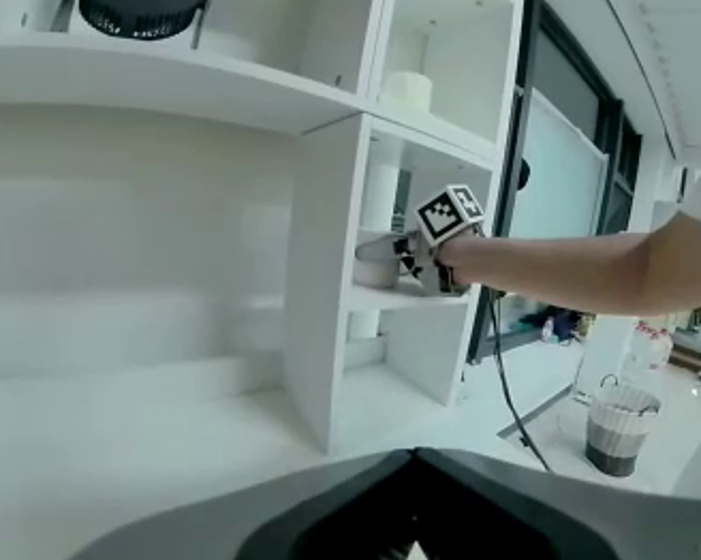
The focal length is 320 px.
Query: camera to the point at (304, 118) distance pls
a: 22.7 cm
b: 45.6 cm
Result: b
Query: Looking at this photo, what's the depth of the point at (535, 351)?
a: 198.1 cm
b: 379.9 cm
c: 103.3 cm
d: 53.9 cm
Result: a
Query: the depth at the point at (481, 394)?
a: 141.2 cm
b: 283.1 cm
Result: a
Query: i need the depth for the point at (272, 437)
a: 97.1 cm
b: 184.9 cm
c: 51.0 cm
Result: c
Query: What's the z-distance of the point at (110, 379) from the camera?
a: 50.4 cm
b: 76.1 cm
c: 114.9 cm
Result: a
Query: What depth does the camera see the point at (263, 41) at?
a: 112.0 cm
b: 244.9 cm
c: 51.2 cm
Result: c
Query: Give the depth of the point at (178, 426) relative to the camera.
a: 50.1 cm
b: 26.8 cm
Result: a
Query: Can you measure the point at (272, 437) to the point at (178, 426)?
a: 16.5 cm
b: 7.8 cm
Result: a
